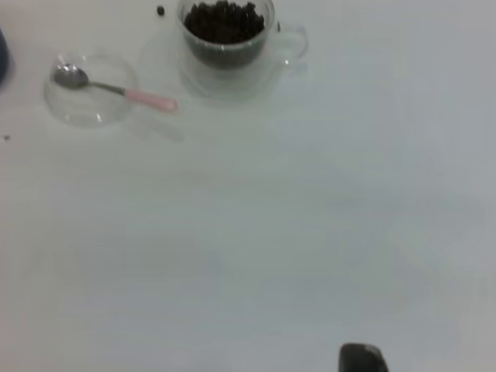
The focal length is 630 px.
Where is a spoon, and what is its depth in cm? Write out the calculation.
Position in the image: (68, 74)
Edge pixels: (54, 71), (175, 111)
Size in the image = sqrt((175 - 54)^2 + (111 - 71)^2) = 127 px
Real size ≈ 12.2 cm
Distance = focal length * real size / size in the image = 630 * 12.2 / 127 = 60.5 cm
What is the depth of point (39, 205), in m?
0.537
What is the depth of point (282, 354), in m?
0.483
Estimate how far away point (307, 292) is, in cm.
51.0
